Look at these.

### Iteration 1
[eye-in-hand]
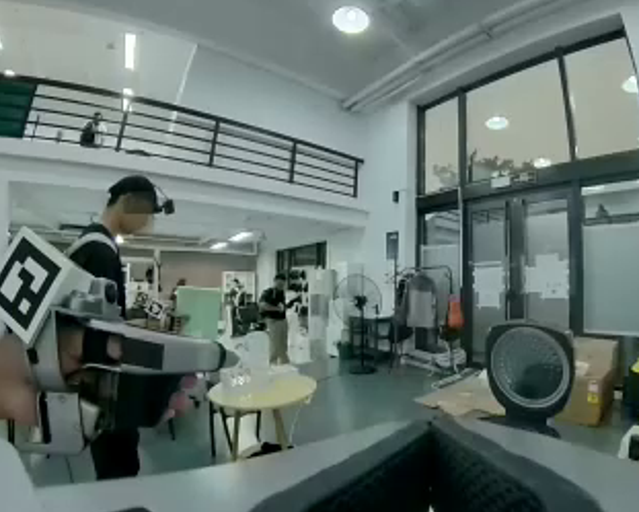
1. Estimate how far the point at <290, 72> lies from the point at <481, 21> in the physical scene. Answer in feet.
10.2 feet
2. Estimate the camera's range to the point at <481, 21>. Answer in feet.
10.1 feet

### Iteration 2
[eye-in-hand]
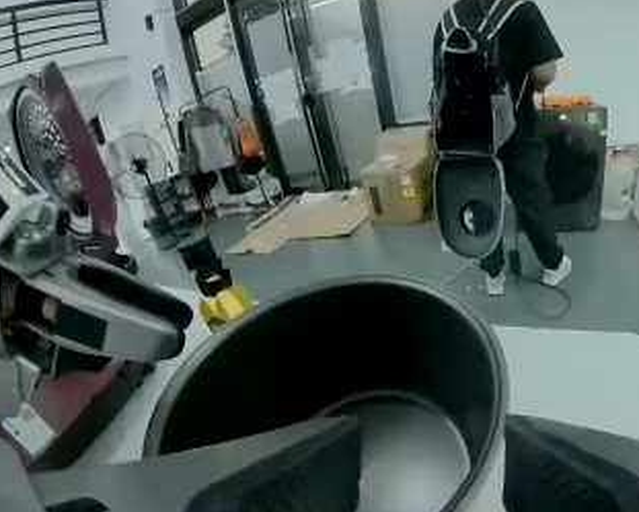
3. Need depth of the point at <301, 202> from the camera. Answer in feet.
12.1 feet
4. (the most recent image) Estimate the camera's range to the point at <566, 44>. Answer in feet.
5.1 feet
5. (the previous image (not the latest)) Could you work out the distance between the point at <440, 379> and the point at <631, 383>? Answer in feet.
7.4 feet

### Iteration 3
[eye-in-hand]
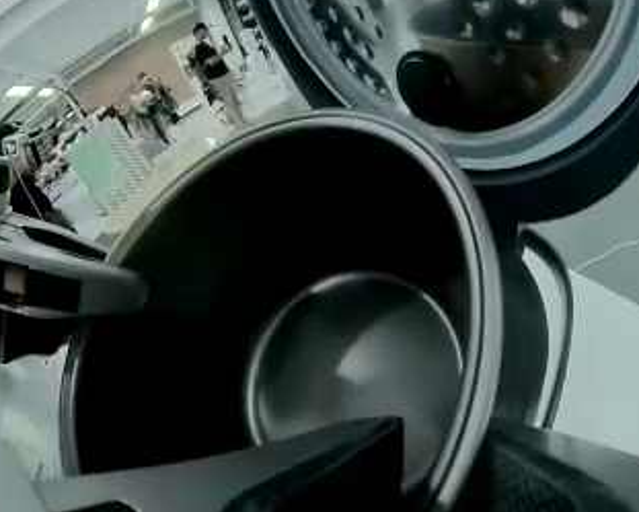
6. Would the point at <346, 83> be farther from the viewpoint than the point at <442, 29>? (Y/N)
Y

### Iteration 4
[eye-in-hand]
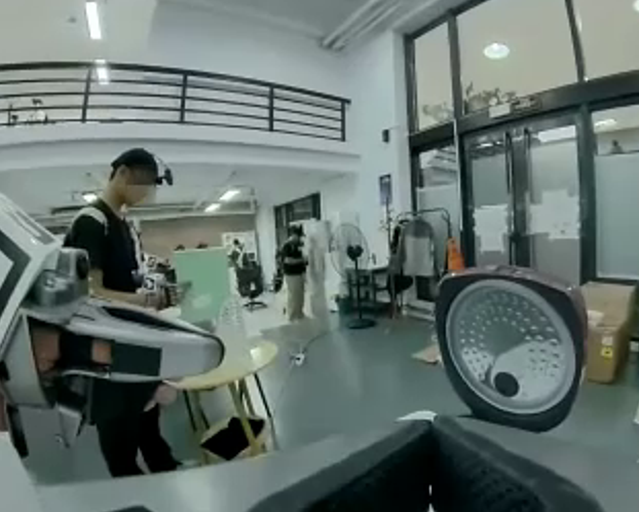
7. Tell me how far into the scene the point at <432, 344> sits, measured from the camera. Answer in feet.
10.2 feet
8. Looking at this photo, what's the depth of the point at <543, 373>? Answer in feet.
1.2 feet
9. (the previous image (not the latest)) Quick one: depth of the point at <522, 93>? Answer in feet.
0.4 feet
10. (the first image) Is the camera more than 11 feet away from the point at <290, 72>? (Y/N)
Y
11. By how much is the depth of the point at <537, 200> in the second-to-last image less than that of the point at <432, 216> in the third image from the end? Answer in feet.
7.5 feet
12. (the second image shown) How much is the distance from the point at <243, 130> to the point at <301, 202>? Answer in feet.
3.3 feet
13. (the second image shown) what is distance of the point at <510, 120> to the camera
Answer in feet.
2.9 feet
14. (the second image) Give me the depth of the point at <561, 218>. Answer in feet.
5.2 feet
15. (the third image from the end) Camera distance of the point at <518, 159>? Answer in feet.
3.4 feet
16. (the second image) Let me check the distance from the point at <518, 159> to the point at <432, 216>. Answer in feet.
4.5 feet
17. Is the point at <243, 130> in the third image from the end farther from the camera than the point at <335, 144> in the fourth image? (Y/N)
N
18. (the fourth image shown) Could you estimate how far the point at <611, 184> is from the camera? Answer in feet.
6.5 feet
